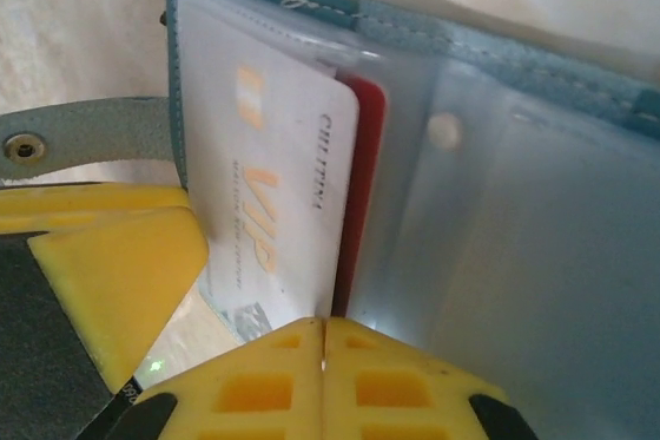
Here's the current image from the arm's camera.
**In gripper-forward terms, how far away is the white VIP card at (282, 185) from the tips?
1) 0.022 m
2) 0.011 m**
2) 0.011 m

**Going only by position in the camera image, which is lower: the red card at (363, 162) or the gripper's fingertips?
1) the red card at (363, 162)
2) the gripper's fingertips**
2) the gripper's fingertips

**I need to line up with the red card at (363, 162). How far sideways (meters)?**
right 0.007 m

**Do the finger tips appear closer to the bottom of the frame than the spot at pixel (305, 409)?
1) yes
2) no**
2) no

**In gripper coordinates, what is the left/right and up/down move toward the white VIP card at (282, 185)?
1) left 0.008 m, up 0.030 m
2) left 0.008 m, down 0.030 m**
1) left 0.008 m, up 0.030 m

